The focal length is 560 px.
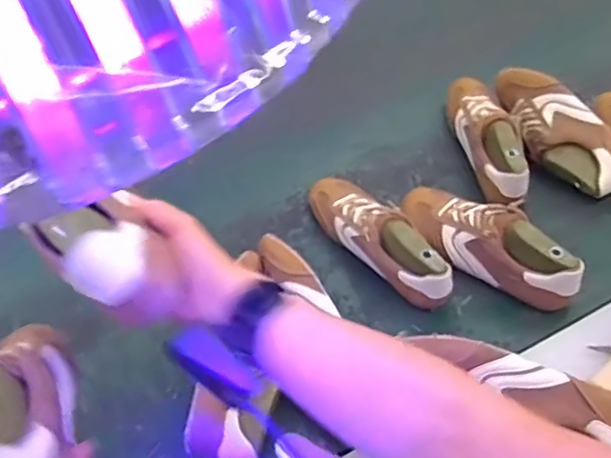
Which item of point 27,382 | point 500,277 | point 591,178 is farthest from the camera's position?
point 591,178

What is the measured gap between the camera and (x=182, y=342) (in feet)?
1.31

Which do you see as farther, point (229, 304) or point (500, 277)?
point (500, 277)

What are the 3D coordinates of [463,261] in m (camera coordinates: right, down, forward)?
(0.223, 0.046, 0.792)

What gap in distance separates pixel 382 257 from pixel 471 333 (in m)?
0.15

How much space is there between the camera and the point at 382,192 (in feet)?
2.97

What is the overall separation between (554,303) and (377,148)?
37.3cm

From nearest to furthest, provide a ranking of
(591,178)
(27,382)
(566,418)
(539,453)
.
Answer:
(539,453)
(27,382)
(566,418)
(591,178)

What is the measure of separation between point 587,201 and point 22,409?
802 millimetres

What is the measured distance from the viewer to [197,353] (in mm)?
399

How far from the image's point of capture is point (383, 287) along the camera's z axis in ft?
2.63

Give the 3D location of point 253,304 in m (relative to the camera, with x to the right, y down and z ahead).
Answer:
(-0.040, 0.058, 0.429)

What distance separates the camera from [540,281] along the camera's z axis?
71.9 centimetres

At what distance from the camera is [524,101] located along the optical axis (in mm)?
918

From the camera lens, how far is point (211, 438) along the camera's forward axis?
61.5 centimetres

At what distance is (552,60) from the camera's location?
5.072ft

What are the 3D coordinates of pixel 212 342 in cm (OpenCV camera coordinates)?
(-6.8, 8.3, 40.9)

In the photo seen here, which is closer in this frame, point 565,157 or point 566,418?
point 566,418

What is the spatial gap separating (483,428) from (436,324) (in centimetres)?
42.3

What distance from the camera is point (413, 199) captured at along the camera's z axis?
0.85 metres

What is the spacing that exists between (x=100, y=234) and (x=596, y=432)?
50.1 centimetres

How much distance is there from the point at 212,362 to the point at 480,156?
0.61 meters

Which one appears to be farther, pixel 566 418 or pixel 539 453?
pixel 566 418
